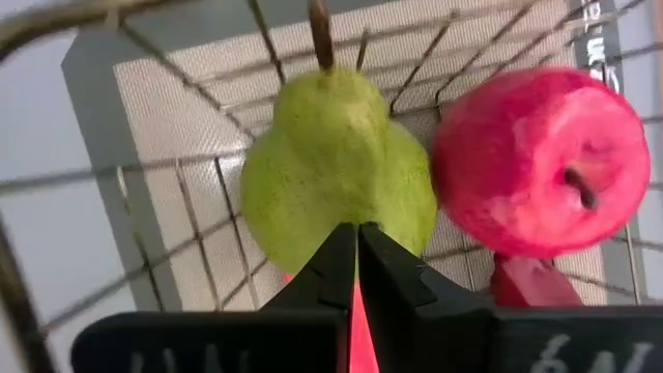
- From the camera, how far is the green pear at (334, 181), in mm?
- 115 millimeters
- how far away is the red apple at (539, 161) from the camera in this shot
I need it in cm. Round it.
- 12 centimeters
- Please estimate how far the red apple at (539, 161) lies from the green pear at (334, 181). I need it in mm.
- 72 millimeters
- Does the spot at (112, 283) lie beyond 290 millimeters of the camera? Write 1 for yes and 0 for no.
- 0
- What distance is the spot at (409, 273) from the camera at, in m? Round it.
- 0.07 meters
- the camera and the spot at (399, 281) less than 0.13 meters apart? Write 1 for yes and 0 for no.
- 1
